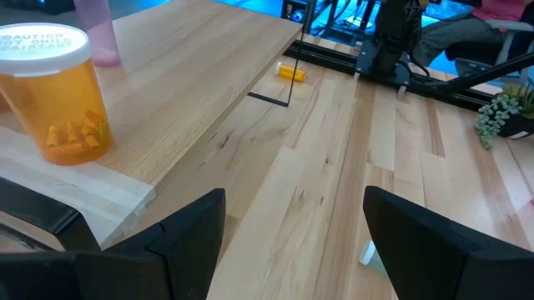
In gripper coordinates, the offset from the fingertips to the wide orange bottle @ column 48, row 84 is 11.1 centimetres left, 4.3 centimetres up and 2.8 centimetres forward.
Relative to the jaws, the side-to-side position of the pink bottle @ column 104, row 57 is 15.6 centimetres left.
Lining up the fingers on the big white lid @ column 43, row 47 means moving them 11.3 centimetres left and 5.9 centimetres up.
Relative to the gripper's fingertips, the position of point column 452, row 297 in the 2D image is lower.
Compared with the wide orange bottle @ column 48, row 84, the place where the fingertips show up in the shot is lower.
